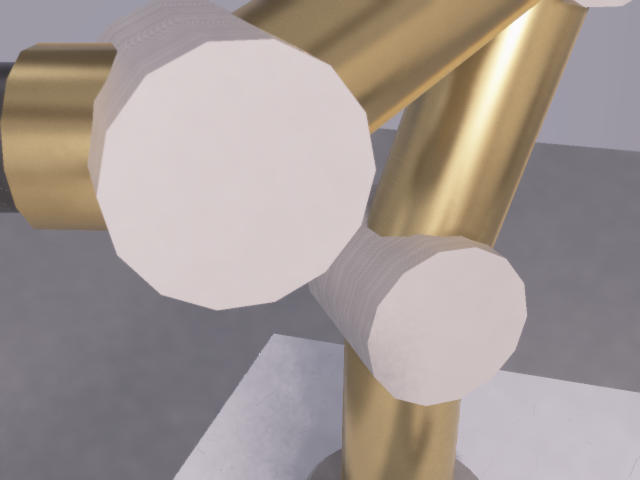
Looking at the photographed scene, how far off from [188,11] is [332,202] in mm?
100

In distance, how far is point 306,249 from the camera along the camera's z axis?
0.30m

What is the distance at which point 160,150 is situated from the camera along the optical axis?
0.878 feet

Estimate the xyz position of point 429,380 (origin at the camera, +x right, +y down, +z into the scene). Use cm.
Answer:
(6.3, 8.1, 46.1)

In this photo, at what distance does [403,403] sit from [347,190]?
227 millimetres

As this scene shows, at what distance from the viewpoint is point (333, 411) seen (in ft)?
2.33

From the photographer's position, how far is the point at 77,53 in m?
0.31

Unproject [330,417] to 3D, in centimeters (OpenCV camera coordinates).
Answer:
(0.9, 15.5, 70.2)

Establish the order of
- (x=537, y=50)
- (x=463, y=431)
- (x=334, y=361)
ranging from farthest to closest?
(x=334, y=361), (x=463, y=431), (x=537, y=50)

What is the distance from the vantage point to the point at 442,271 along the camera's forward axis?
0.43m

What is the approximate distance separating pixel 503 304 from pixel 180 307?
8.050ft

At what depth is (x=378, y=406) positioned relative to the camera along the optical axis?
494 mm

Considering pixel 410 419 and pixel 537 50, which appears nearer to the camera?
pixel 537 50

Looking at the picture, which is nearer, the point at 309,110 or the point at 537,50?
the point at 309,110

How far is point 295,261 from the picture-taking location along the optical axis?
0.990 feet

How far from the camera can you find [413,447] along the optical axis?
500 mm

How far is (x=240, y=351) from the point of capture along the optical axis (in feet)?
8.42

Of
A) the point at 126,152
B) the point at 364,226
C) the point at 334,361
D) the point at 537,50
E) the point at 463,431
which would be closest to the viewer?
the point at 126,152

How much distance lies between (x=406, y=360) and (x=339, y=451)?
184mm

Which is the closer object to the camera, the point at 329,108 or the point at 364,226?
the point at 329,108

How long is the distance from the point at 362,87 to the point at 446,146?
0.12 metres

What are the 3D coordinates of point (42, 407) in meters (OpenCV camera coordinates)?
(-0.788, 0.476, 2.280)

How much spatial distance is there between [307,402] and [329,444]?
0.204ft
